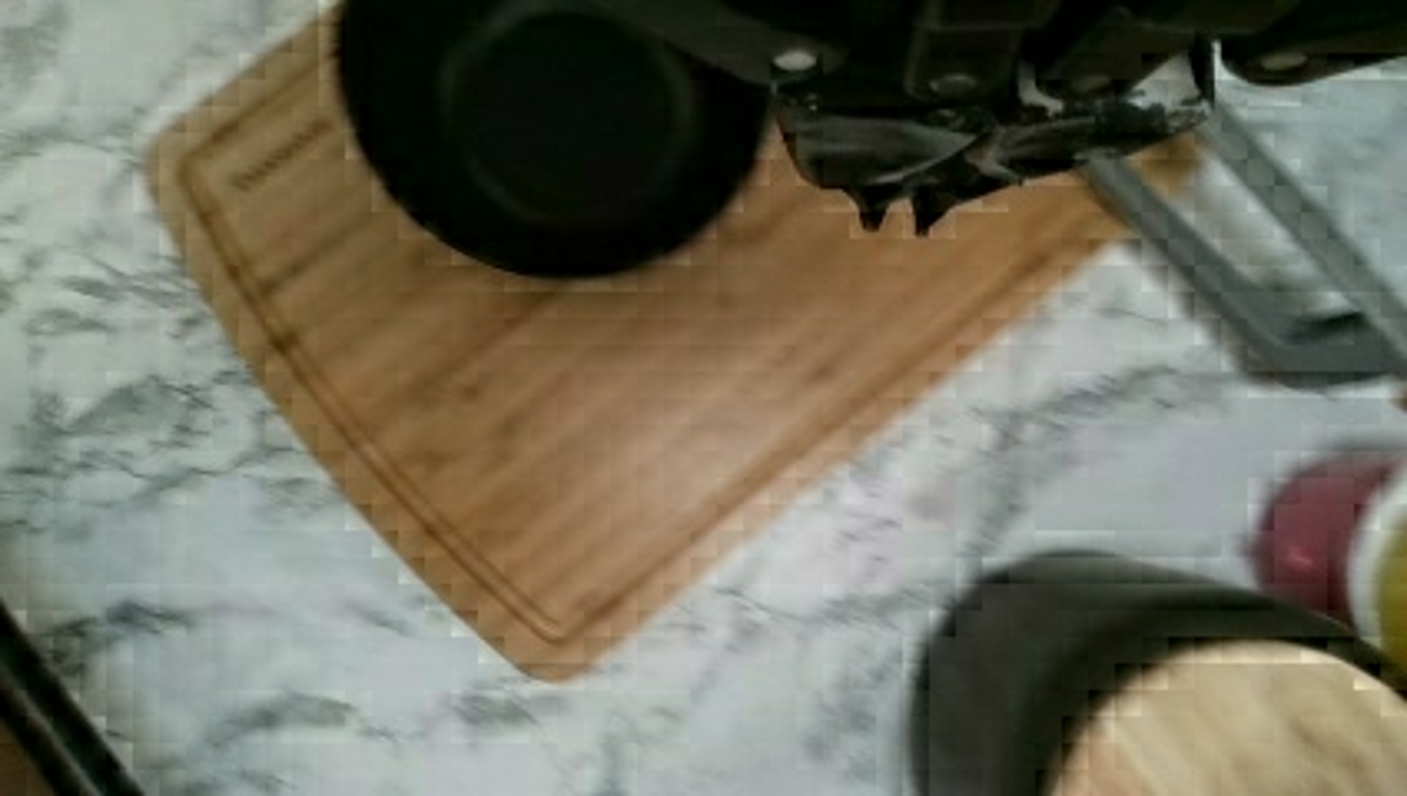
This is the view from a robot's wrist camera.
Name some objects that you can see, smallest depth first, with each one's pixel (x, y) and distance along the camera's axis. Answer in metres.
round wooden lid: [1252, 718]; 0.324 m
black pot: [51, 731]; 0.365 m
black pot: [1036, 648]; 0.370 m
red object: [1302, 545]; 0.445 m
wooden cutting board: [559, 462]; 0.447 m
black pot: [532, 137]; 0.449 m

